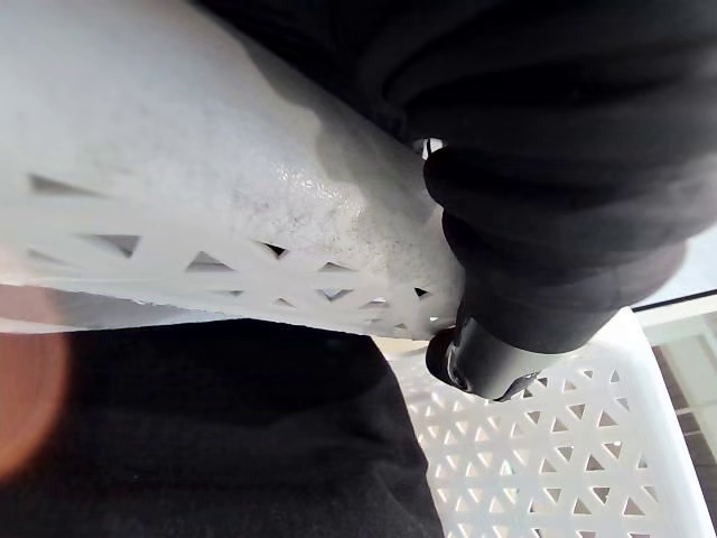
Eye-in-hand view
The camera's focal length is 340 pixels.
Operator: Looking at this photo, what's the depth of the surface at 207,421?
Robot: Somewhere near 11.3 centimetres.
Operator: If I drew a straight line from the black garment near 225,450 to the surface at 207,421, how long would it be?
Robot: About 1.2 centimetres, straight-line.
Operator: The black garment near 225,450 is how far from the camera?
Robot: 10.8 centimetres.
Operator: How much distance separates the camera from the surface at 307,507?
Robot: 10.4 centimetres, roughly.
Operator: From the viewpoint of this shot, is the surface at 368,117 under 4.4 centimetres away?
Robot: No
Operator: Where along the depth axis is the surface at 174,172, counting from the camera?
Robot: Estimated at 4.7 centimetres.
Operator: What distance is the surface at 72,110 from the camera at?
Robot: Estimated at 4.0 centimetres.
